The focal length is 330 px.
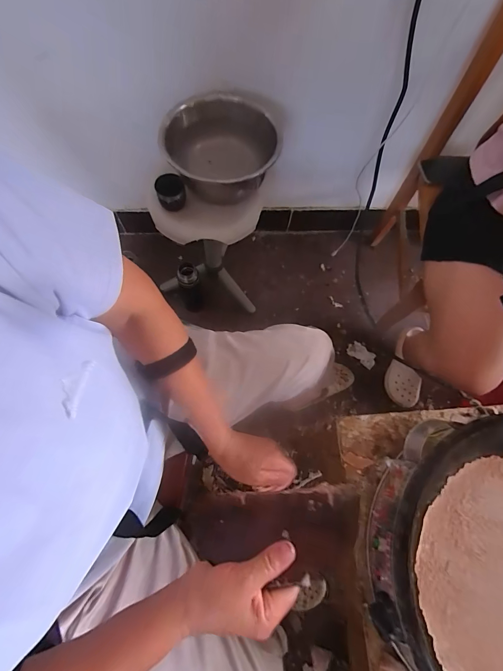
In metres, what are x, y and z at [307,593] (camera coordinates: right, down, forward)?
(0.141, 0.645, 0.831)

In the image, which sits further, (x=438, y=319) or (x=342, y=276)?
(x=342, y=276)

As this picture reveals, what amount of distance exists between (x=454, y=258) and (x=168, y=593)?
698 millimetres

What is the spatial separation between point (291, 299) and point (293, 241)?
8.73 inches

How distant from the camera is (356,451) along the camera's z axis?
547 millimetres

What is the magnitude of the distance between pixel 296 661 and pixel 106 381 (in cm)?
94.4

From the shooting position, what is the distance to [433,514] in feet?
1.292

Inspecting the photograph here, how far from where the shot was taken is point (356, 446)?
0.551 metres

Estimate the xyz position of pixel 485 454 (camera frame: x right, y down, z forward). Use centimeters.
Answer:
(29.4, 15.0, 41.8)

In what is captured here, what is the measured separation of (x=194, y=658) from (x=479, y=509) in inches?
15.74

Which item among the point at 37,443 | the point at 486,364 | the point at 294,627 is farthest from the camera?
the point at 294,627

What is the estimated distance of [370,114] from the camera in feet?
2.370

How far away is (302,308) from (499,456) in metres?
0.787

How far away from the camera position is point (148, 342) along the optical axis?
387 millimetres

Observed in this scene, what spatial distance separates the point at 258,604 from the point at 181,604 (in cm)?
6.7

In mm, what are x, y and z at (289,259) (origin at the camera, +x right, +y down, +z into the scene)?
(140, -277, 1215)

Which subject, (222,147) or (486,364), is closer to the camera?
(486,364)

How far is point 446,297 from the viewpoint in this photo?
2.164 ft

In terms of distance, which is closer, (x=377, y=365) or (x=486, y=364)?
(x=486, y=364)

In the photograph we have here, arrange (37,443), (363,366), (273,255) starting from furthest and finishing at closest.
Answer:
(273,255)
(363,366)
(37,443)

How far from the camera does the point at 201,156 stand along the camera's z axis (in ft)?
2.306

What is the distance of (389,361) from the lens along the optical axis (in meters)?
1.073

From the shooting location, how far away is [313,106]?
752mm
